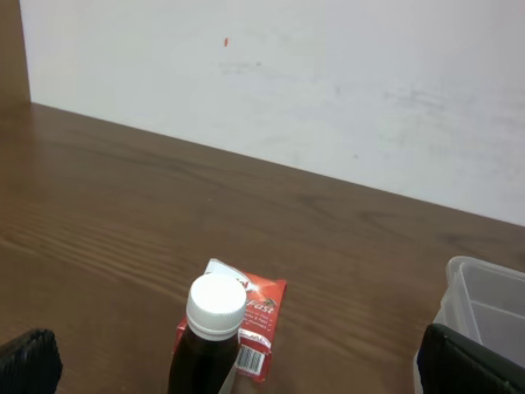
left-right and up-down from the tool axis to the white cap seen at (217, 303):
0.006 metres left, 0.051 metres down
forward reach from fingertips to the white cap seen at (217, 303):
0.079 metres
